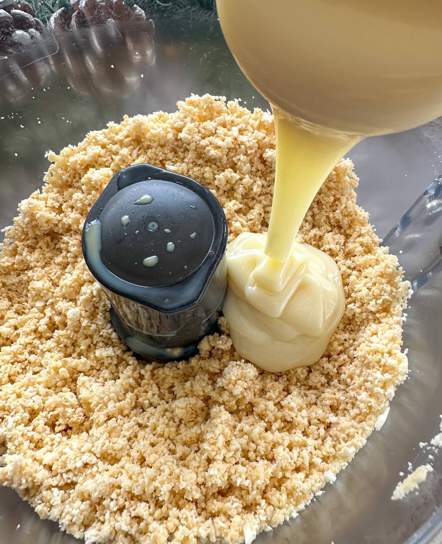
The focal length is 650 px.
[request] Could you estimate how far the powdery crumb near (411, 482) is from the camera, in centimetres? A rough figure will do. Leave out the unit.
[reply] 21
